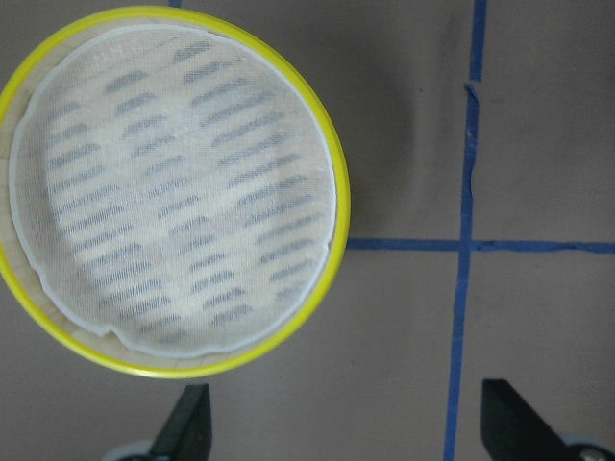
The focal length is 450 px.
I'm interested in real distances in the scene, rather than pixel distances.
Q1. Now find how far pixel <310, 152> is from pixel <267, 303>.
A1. approximately 10 cm

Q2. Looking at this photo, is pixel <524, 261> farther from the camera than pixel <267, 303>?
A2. yep

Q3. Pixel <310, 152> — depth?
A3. approximately 28 cm

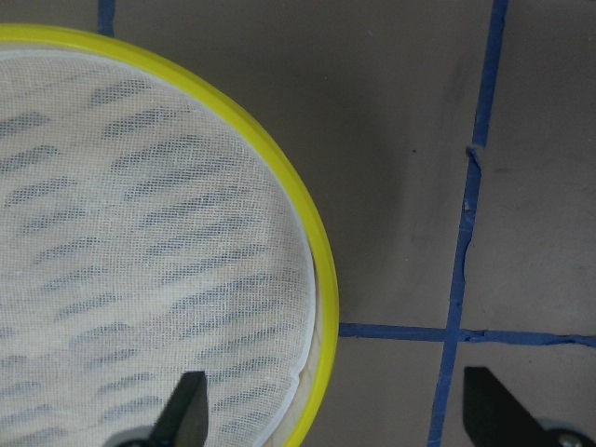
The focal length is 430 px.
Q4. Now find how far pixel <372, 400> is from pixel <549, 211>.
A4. approximately 18 cm

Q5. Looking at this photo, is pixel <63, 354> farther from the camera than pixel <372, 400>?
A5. nope

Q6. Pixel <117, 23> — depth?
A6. approximately 26 cm

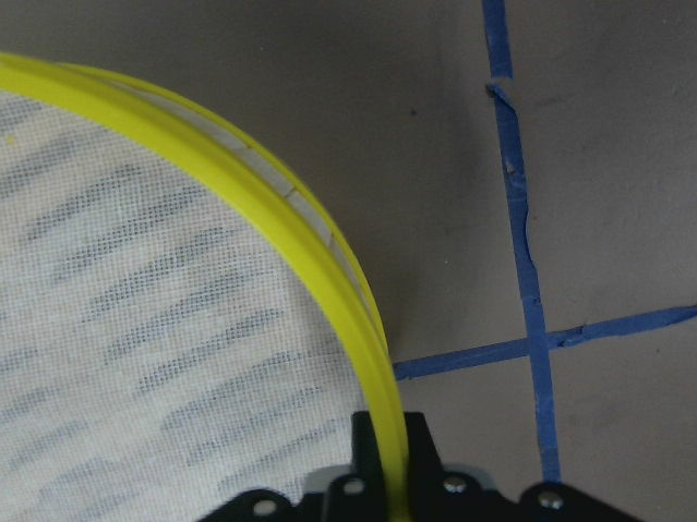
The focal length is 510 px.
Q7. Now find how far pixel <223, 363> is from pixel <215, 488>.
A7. approximately 4 cm

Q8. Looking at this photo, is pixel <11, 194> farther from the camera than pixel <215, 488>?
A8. nope

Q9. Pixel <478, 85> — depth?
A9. approximately 23 cm

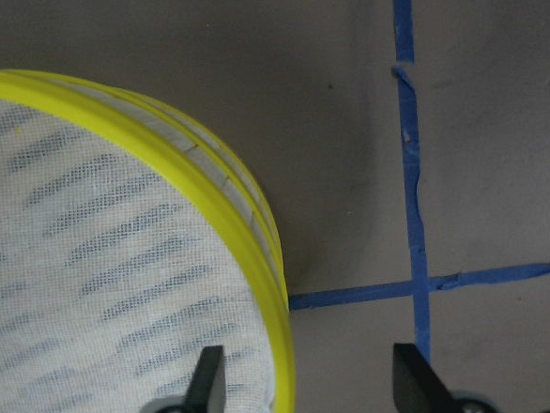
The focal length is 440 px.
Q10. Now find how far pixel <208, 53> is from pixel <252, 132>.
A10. approximately 5 cm

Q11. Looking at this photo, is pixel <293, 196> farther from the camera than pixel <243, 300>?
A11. yep

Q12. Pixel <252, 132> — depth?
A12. approximately 25 cm

